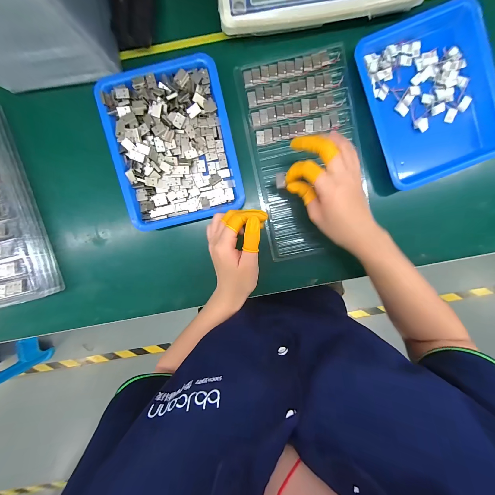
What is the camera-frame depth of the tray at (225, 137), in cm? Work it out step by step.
Edges: (151, 65), (191, 221)
Actual size across the view ≈ 23.6 cm
Apparent size = √((191 − 151)² + (221 − 65)²) = 161 px
Focal length ≈ 210 px
Distance from the camera = focal length × actual size / apparent size = 210 × 23.6 / 161 = 30.8 cm
